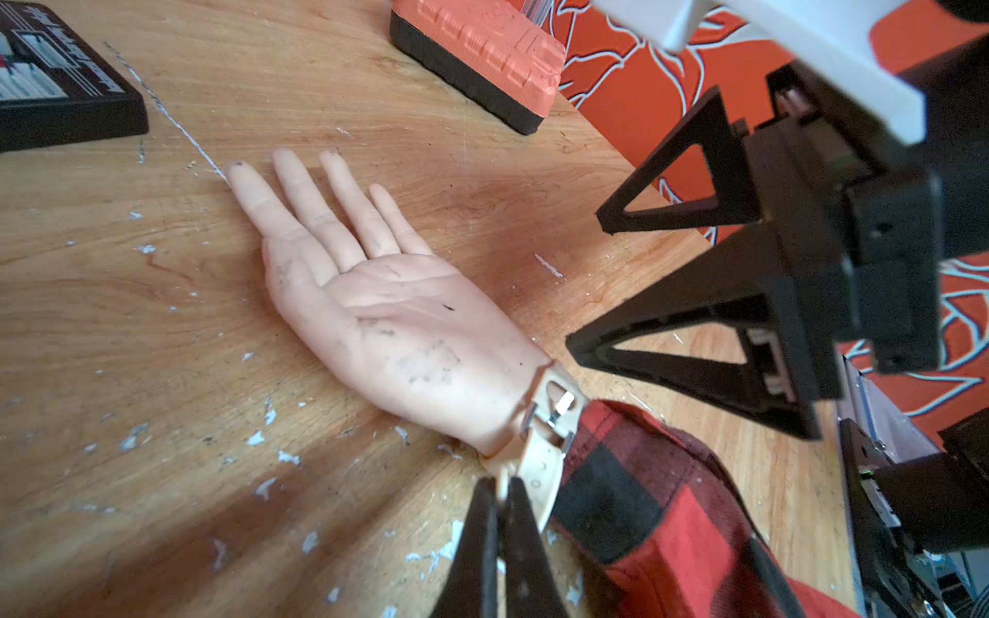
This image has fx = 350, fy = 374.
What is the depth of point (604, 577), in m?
0.157
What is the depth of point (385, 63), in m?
0.349
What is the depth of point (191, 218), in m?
0.160
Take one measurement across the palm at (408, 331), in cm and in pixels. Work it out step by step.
Actual size ≈ 16.7 cm
Opposite edges: (244, 165), (505, 430)
Size in pixels = √((505 - 244)² + (430 - 165)²) = 372 px
